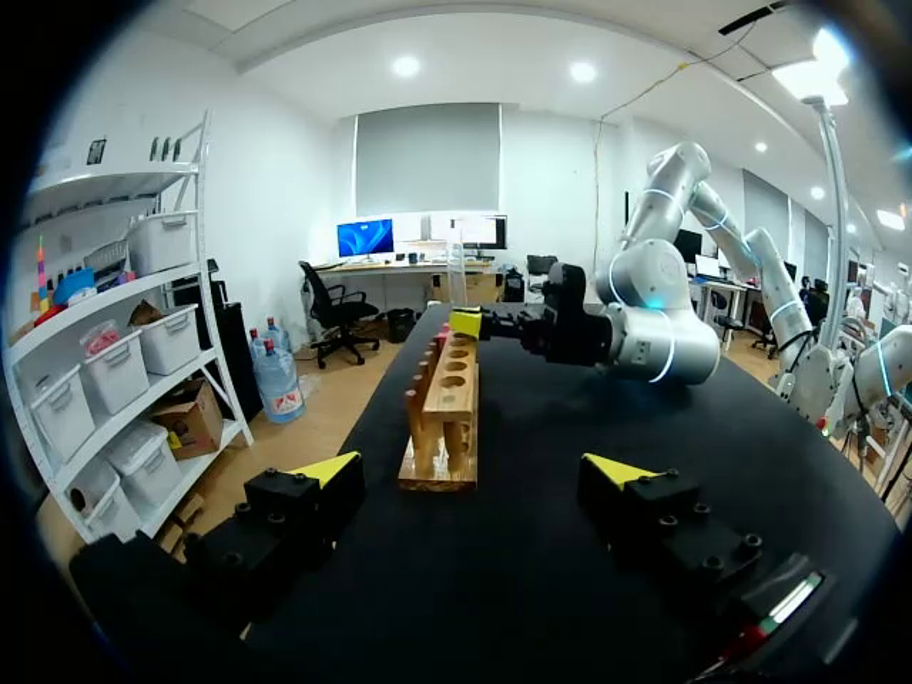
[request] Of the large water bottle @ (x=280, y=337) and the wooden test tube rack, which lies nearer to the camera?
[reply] wooden test tube rack
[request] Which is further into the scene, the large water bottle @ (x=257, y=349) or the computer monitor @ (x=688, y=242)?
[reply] computer monitor
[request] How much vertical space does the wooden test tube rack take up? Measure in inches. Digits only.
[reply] 3.4
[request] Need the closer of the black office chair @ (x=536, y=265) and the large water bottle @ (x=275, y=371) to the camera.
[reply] large water bottle
